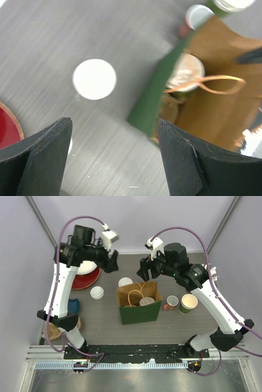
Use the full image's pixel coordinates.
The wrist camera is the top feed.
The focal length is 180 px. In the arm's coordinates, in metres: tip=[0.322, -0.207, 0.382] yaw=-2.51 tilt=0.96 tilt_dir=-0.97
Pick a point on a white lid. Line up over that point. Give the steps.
White lid: at (183, 71)
Going straight down, the gripper lands at: (109, 115)
Error right in the picture ≈ 0.159 m
Error up in the picture ≈ 0.097 m
Picture right, in the arm's axes = (cos(yaw), sin(yaw)) = (cos(-2.51), sin(-2.51)) = (-0.807, -0.590)
Picture up, in the arm's axes = (-sin(yaw), cos(yaw)) = (0.590, -0.807)
Move = error right × picture right + error up × picture up = 0.159 × (-0.807, -0.590) + 0.097 × (0.590, -0.807) = (-0.071, -0.172) m
New position = tip + move = (0.322, -0.207) + (-0.071, -0.172) = (0.251, -0.379) m
Distance to move = √((-0.071)² + (-0.172)²) = 0.186 m
Lined up before moving (within 0.02 m)? 0.186 ≥ 0.02, so no
